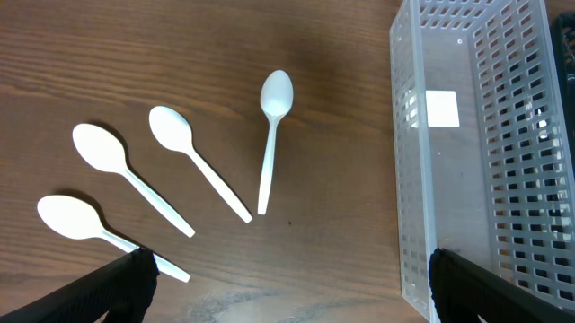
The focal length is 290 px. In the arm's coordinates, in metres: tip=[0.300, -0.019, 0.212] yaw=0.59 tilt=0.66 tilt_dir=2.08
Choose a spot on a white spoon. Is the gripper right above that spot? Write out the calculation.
White spoon: at (171, 126)
Spot straight below the gripper: (275, 235)
Gap right in the picture ≈ -0.118 m
Gap up in the picture ≈ 0.116 m
Picture right, in the arm's axes = (cos(yaw), sin(yaw)) = (cos(0.59), sin(0.59)) = (0.831, 0.556)
Picture up, in the arm's axes = (-sin(yaw), cos(yaw)) = (-0.556, 0.831)
Move = gap right × picture right + gap up × picture up = -0.118 × (0.831, 0.556) + 0.116 × (-0.556, 0.831) = (-0.163, 0.031) m
Goal = tip + move = (0.300, -0.019) + (-0.163, 0.031) = (0.137, 0.012) m
Distance to move = √((-0.163)² + 0.031²) = 0.166 m
Lined up (within 0.02 m)? 0.166 ≥ 0.02, so no
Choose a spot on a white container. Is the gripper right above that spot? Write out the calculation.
White container: at (483, 169)
Spot straight below the gripper: (275, 235)
Gap right in the picture ≈ 0.238 m
Gap up in the picture ≈ 0.075 m
Picture right, in the arm's axes = (cos(yaw), sin(yaw)) = (cos(0.59), sin(0.59)) = (0.831, 0.556)
Picture up, in the arm's axes = (-sin(yaw), cos(yaw)) = (-0.556, 0.831)
Move = gap right × picture right + gap up × picture up = 0.238 × (0.831, 0.556) + 0.075 × (-0.556, 0.831) = (0.156, 0.195) m
Goal = tip + move = (0.300, -0.019) + (0.156, 0.195) = (0.456, 0.176) m
Distance to move = √(0.156² + 0.195²) = 0.250 m
Lined up (within 0.02 m)? 0.250 ≥ 0.02, so no
